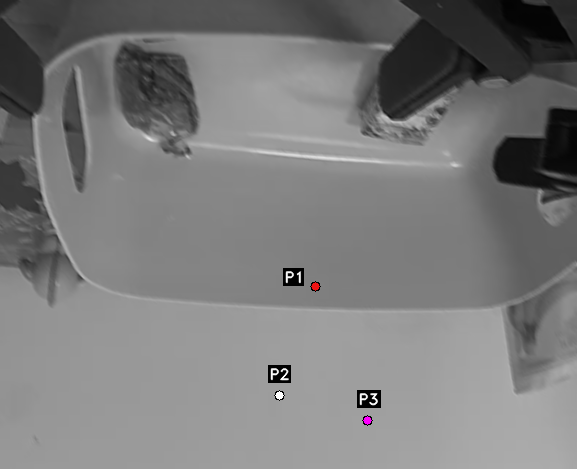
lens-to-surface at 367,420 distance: 55.9 cm
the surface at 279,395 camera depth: 54.8 cm
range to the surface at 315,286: 34.7 cm
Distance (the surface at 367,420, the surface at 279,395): 10.0 cm
